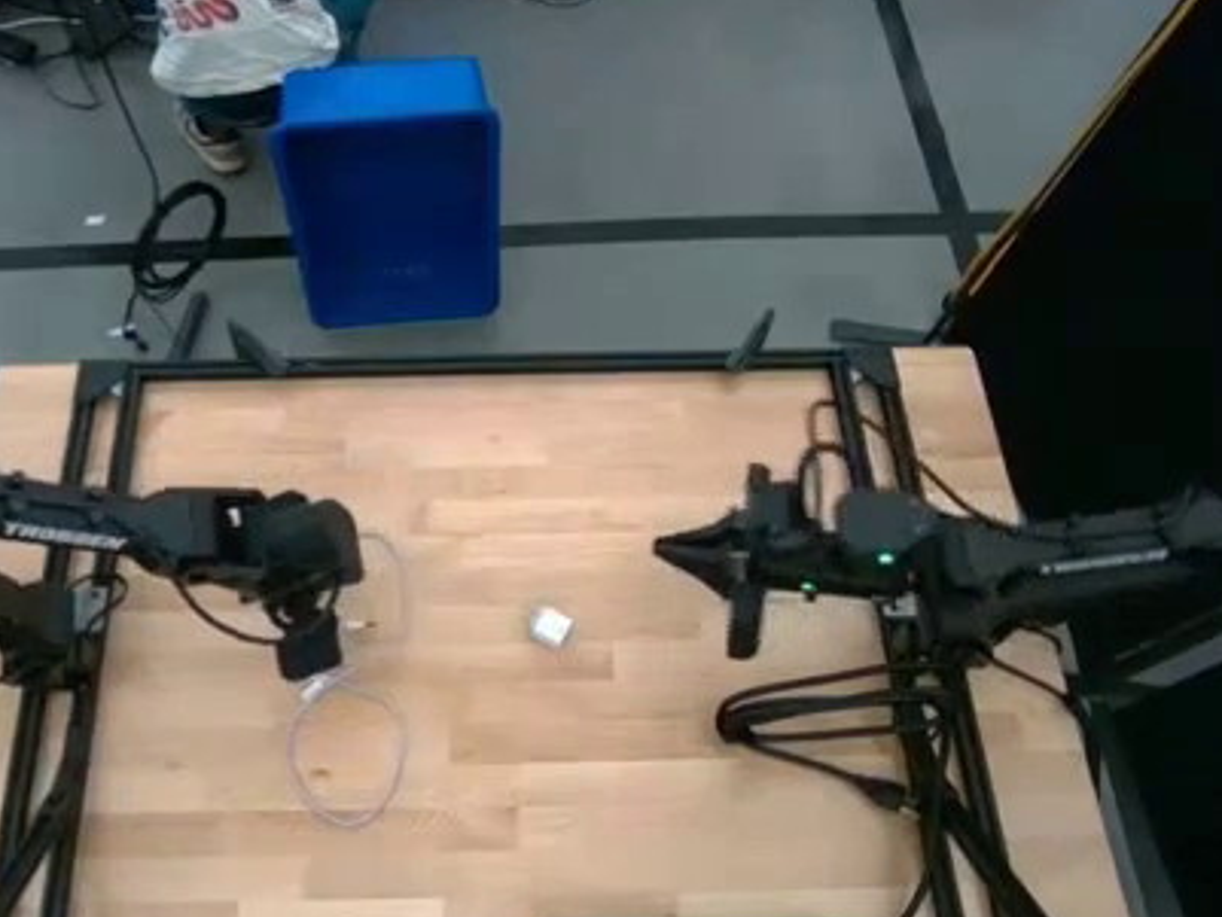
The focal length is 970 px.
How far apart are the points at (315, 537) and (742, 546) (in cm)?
38.1
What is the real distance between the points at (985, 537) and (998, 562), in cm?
2.3
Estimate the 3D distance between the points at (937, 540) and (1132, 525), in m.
0.14
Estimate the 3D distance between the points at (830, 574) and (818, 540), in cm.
3.1
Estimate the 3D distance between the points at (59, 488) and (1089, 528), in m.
0.81
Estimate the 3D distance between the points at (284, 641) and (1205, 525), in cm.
77.9
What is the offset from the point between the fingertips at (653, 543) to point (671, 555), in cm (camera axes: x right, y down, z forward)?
1.5, 1.1, -0.8
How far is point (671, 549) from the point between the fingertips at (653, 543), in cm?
2.1
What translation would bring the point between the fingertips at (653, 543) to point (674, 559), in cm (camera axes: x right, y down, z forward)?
1.8, 1.4, -0.7
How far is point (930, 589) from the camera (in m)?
0.79
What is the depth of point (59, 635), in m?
0.90
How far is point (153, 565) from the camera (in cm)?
78.9
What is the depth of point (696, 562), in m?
0.88
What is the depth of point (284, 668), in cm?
92.9
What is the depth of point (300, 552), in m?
0.84
